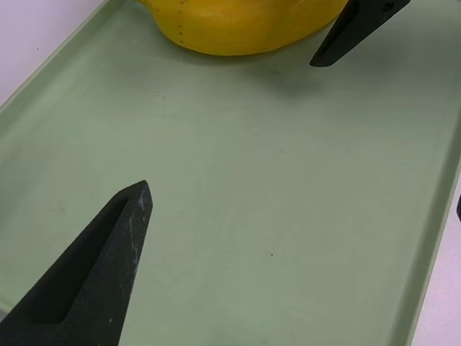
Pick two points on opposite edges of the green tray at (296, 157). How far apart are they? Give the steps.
Physical size ≈ 28.1 cm
Edge pixels: (3, 105), (441, 230)
Size in the image = √((441 − 3)² + (230 − 105)²) = 455 px
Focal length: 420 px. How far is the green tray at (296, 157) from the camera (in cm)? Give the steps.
Distance = focal length × physical size ÷ size in the image = 420 × 28.1 ÷ 455 = 25.9 cm
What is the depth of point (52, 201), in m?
0.239
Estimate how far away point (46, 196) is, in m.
0.240
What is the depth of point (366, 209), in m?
0.262
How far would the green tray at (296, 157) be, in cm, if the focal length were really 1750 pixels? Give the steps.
Distance = focal length × physical size ÷ size in the image = 1750 × 28.1 ÷ 455 = 108.1 cm
